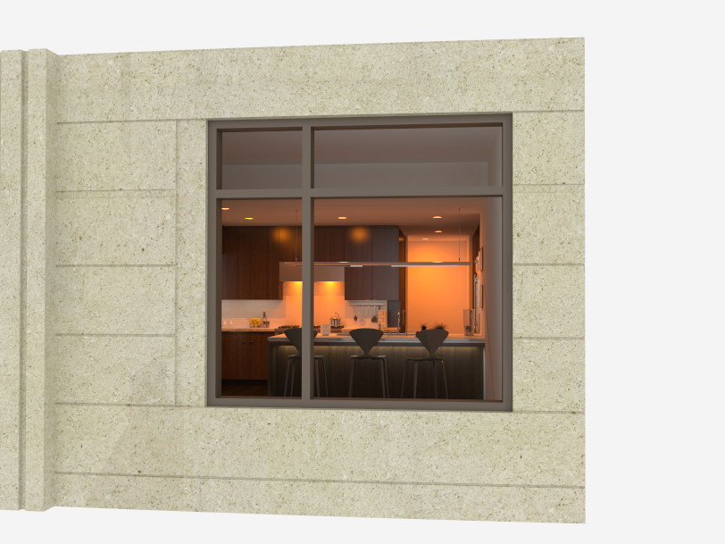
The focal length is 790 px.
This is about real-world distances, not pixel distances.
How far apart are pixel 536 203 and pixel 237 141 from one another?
11.6 feet

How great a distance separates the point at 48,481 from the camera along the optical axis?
6086mm

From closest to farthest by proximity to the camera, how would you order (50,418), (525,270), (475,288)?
(525,270) < (50,418) < (475,288)

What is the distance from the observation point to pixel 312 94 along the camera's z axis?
5.97m

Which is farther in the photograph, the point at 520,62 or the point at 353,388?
the point at 353,388

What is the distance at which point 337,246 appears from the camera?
42.4ft

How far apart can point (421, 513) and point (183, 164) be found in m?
3.18

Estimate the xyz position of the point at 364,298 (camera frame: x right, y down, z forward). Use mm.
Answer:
(38, 436, 12860)

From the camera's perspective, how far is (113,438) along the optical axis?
6108 mm

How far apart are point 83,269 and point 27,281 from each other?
416 millimetres

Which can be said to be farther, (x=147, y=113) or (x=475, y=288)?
(x=475, y=288)

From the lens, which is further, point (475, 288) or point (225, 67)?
point (475, 288)

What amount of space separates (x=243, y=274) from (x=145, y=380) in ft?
23.1

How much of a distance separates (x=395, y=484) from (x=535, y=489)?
1.01m

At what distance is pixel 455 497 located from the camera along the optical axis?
18.9ft

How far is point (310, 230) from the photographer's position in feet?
19.8

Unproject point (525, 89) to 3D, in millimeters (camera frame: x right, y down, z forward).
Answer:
(1190, -1329, 5786)

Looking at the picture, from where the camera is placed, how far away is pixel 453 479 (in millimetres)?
5755

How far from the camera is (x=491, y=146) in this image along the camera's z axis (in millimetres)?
8289

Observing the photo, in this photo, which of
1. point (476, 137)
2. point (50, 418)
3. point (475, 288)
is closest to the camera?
point (50, 418)

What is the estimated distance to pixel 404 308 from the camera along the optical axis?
14.5 metres

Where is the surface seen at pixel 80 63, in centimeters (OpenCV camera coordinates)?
(-219, -162, 624)

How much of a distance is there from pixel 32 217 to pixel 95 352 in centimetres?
113
